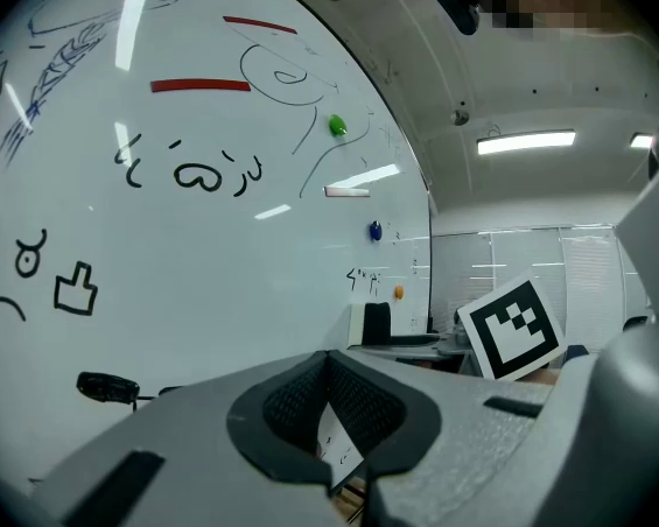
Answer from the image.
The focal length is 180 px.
Is pixel x=433, y=121 nearer to the point the photo was taken from than pixel x=198, y=231? True or false?
False

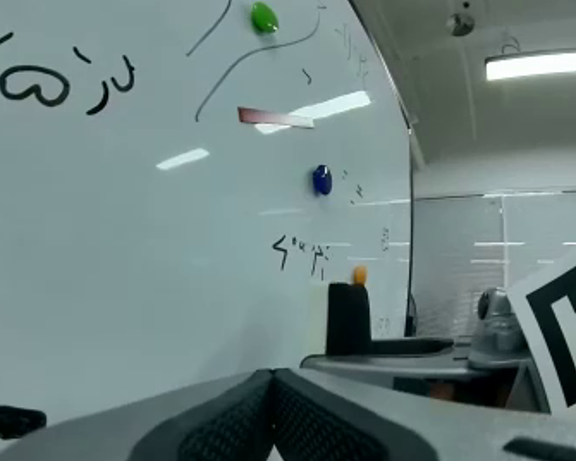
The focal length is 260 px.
Is pixel x=73, y=255 nearer to the point the photo was taken from than pixel x=508, y=227? True or false?
True

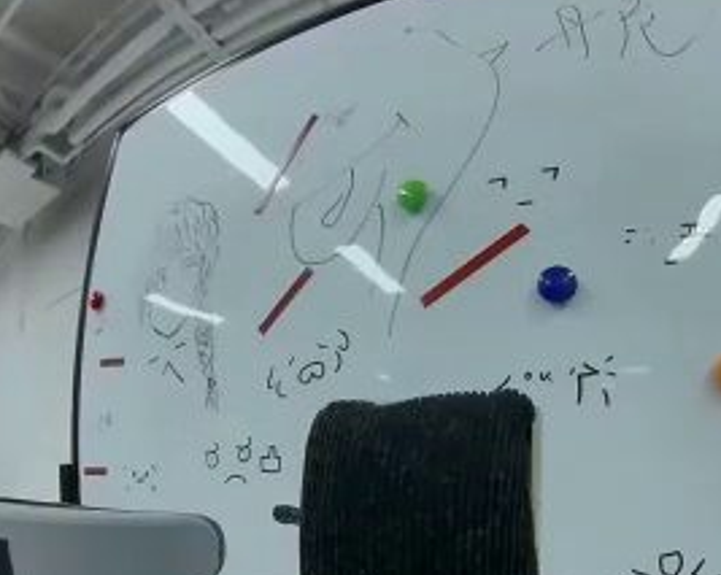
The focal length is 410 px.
Is pixel x=98, y=446 nearer to the point the photo was taken from than pixel x=511, y=379? True or false?
False

